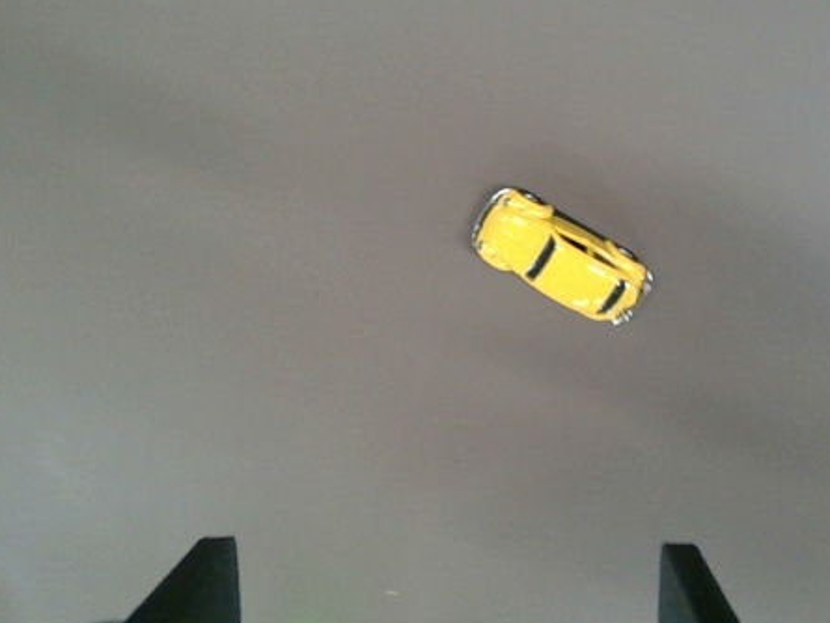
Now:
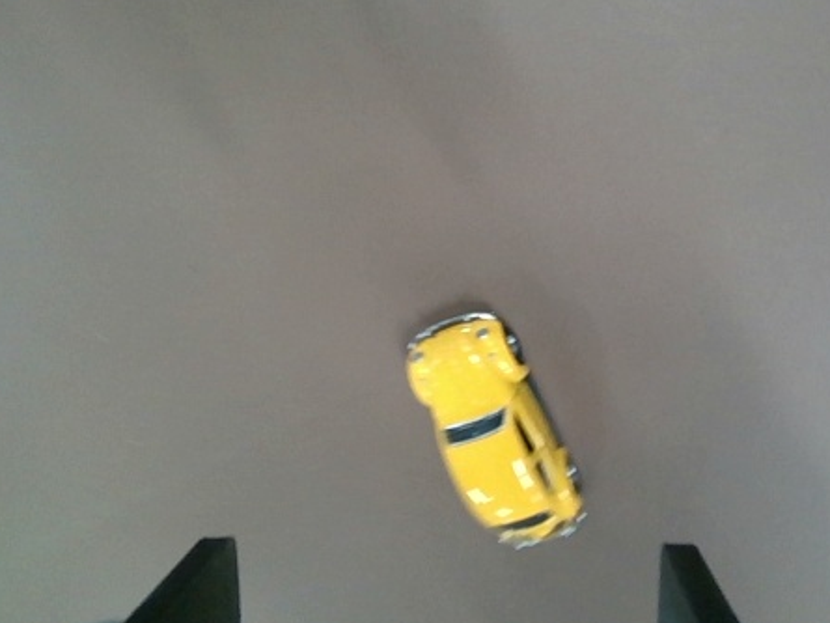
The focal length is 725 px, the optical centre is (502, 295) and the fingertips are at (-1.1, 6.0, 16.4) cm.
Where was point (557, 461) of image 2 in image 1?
[609, 248]
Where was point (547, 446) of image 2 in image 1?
[594, 242]
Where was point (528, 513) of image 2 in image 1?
[610, 289]
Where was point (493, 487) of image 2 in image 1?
[585, 289]
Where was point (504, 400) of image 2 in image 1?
[547, 230]
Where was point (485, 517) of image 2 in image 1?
[592, 314]
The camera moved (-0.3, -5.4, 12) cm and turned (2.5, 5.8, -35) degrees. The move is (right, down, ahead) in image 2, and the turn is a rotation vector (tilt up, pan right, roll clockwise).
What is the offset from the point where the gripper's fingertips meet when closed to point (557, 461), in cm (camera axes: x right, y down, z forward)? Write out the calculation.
Match in image 1: (609, 248)
Lens distortion: small
Without the rotation = (609, 248) rotated by (-2.5, -5.8, 35) degrees = (537, 326)
Shift in y = 326 − 461 = -135 px
Pixels from centre = 326 − 295 = 31 px
Depth = (focal length × move down − pixels from centre × move ahead) / shift = (725 × (-5.4) − 31 × 12) / (-135) = (-3915 − 372) / (-135) = -4287 / (-135) = 31.8 cm
Right of the camera = (x − centre x) × depth / focal length = (557 − 502) × 31.8 / 725 = 2.4 cm
Down from the camera = (y − centre y) × depth / focal length = (461 − 295) × 31.8 / 725 = 7.3 cm
Offset = (right, down, depth) − fingertips = (2.4, 7.3, 31.8) − (-1.1, 6.0, 16.4) = (3.5, 1.3, 15.4) cm
Between the fingers? no
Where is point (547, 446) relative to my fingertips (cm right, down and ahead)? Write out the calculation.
Match in image 1: (594, 242)
Lens distortion: small
Without the rotation = (594, 242) rotated by (-2.5, -5.8, 35) degrees = (529, 312)
Shift in y = 312 − 446 = -134 px
Pixels from centre = 312 − 295 = 17 px
Depth = (focal length × move down − pixels from centre × move ahead) / shift = (725 × (-5.4) − 17 × 12) / (-134) = (-3915 − 204) / (-134) = -4119 / (-134) = 30.7 cm
Right of the camera = (x − centre x) × depth / focal length = (547 − 502) × 30.7 / 725 = 1.9 cm
Down from the camera = (y − centre y) × depth / focal length = (446 − 295) × 30.7 / 725 = 6.4 cm
Offset = (right, down, depth) − fingertips = (1.9, 6.4, 30.7) − (-1.1, 6.0, 16.4) = (3.0, 0.4, 14.3) cm
Between the fingers? no
